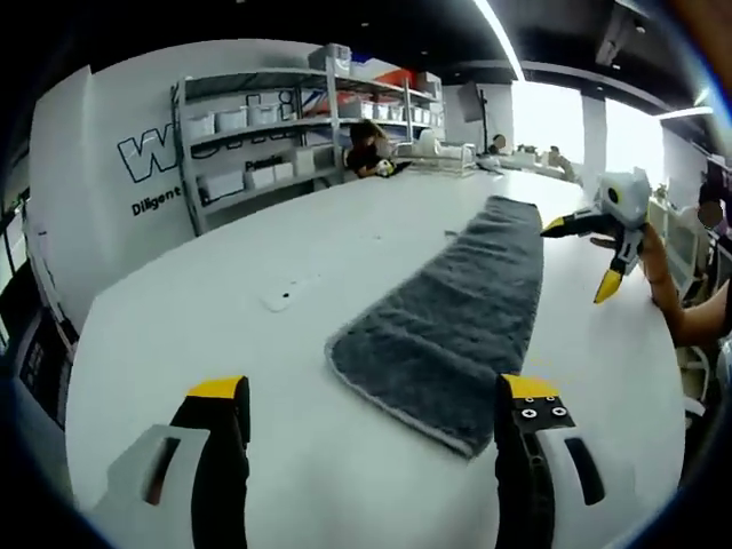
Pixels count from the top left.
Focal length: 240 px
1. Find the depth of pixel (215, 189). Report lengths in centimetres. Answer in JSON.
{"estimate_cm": 172.3}
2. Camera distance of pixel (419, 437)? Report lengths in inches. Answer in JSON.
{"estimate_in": 5.9}
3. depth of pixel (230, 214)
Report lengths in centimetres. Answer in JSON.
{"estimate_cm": 215.5}
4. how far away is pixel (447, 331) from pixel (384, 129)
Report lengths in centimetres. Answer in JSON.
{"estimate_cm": 401.0}
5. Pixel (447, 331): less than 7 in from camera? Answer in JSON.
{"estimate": false}
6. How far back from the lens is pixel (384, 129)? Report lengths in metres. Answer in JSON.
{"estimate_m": 3.454}
